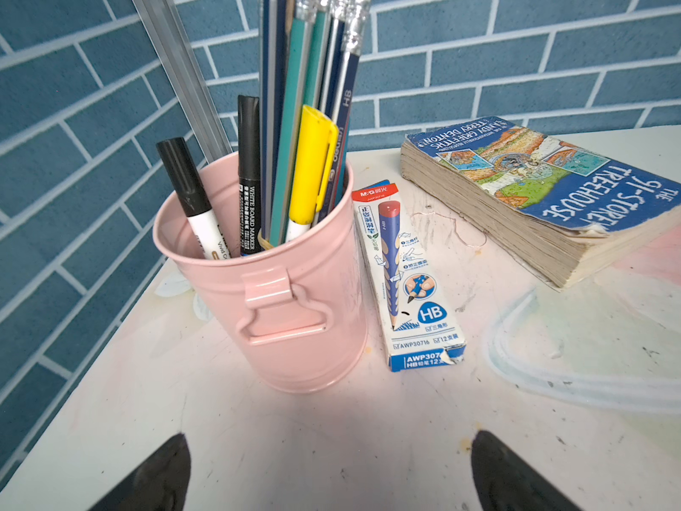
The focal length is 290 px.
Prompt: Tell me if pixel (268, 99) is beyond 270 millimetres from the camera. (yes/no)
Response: No.

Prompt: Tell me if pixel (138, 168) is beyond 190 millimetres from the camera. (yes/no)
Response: Yes.

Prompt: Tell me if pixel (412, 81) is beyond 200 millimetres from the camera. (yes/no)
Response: Yes.

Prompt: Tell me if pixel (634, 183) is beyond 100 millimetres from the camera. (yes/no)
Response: Yes.

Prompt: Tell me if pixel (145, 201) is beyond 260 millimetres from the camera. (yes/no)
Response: Yes.

